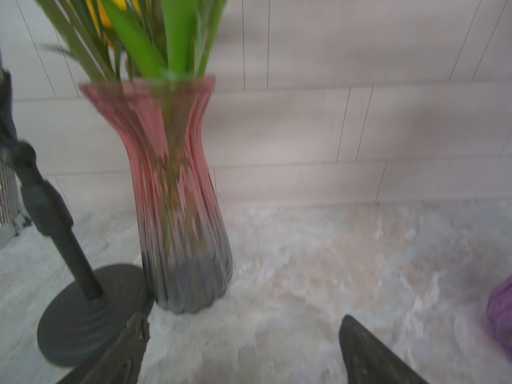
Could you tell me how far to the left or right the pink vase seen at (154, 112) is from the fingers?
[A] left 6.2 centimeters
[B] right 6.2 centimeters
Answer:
[A] left 6.2 centimeters
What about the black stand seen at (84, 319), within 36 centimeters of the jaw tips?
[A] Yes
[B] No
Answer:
[A] Yes
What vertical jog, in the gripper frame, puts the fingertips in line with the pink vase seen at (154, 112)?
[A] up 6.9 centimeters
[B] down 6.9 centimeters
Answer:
[A] up 6.9 centimeters
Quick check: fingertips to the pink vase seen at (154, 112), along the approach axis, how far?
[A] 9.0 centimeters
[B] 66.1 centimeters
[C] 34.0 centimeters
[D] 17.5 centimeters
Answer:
[A] 9.0 centimeters
